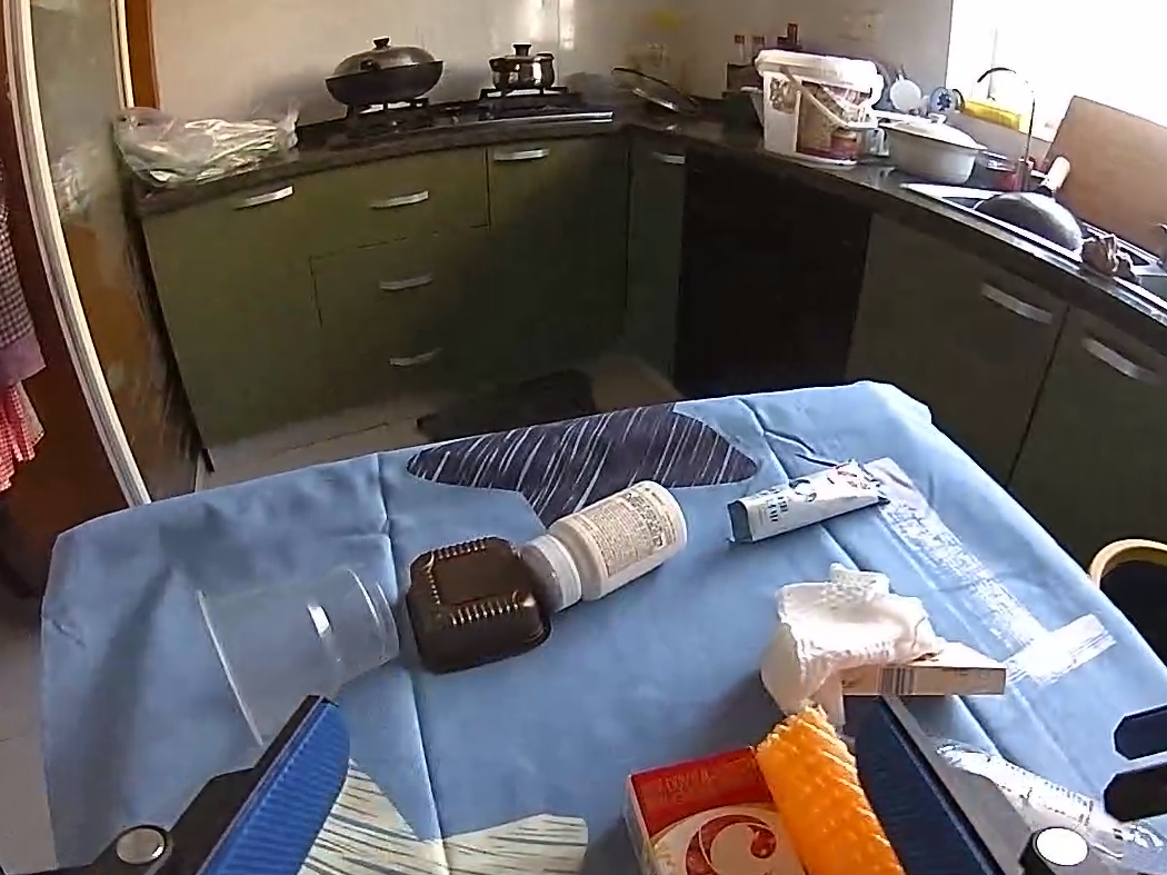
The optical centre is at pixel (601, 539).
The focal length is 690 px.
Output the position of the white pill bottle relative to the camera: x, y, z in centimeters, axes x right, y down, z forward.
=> (1.8, 0.4, 35.7)
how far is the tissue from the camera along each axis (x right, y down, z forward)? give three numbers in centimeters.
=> (10.1, 4.3, 27.6)
